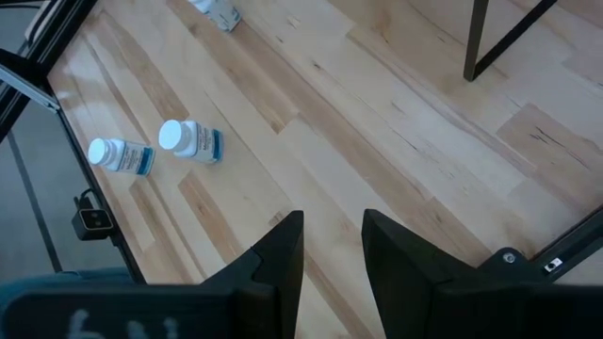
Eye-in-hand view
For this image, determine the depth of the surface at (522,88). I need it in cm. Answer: 30.8 centimetres
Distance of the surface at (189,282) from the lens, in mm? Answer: 446 millimetres
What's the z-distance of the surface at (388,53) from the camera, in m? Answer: 0.370 metres
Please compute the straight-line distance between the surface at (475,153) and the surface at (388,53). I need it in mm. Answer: 157 millimetres
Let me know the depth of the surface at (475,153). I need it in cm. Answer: 31.7 centimetres
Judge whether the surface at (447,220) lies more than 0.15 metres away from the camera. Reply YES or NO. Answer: YES
